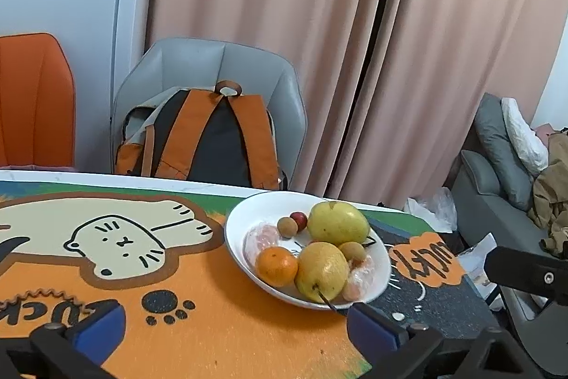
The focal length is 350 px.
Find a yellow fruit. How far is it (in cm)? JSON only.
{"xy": [323, 265], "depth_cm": 32.9}
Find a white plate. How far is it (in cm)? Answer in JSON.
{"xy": [265, 207], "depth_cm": 45.1}
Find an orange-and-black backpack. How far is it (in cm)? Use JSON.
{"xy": [216, 135], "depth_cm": 73.0}
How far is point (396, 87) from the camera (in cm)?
145.5
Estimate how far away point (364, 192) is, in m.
1.85
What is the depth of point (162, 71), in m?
0.78
